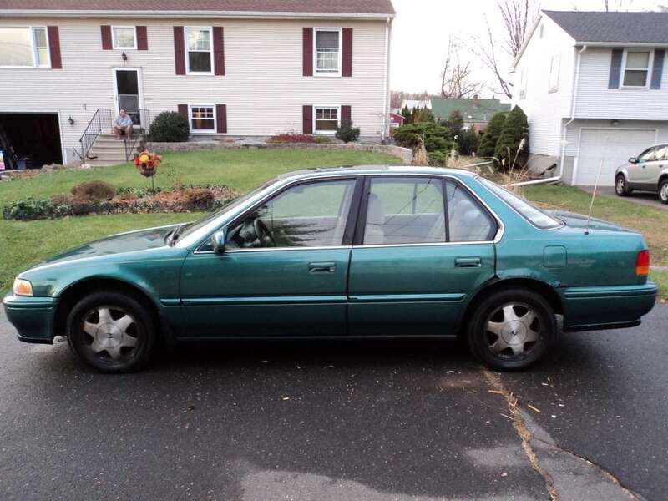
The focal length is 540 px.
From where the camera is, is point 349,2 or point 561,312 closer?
point 561,312

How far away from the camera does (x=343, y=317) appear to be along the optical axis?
3965mm

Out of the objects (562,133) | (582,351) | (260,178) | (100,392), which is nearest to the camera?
(100,392)

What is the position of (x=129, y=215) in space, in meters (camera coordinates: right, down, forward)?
(-3.82, -0.65, 10.14)

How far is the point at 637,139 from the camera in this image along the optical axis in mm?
20250

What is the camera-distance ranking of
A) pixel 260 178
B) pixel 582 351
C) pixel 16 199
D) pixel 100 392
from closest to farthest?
pixel 100 392
pixel 582 351
pixel 16 199
pixel 260 178

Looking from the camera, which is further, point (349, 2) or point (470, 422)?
point (349, 2)

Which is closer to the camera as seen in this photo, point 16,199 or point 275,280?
point 275,280

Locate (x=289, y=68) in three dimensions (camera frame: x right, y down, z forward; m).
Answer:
(-1.85, -7.52, 22.47)

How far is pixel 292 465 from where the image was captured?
2.96 meters

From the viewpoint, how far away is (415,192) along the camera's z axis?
414cm

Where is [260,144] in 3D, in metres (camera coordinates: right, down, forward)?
(-2.92, -4.21, 21.47)

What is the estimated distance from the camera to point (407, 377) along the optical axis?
403 cm

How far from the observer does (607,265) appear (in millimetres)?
3965

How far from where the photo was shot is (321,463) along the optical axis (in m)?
2.97

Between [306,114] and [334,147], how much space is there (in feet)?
9.30

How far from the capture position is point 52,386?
12.9 ft

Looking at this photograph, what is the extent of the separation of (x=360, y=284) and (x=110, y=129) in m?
21.7

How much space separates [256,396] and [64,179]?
532 inches

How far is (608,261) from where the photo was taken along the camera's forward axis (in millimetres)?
3963

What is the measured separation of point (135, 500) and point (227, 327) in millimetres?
1508

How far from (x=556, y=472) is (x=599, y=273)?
1.66 meters

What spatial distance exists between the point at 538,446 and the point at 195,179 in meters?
12.4
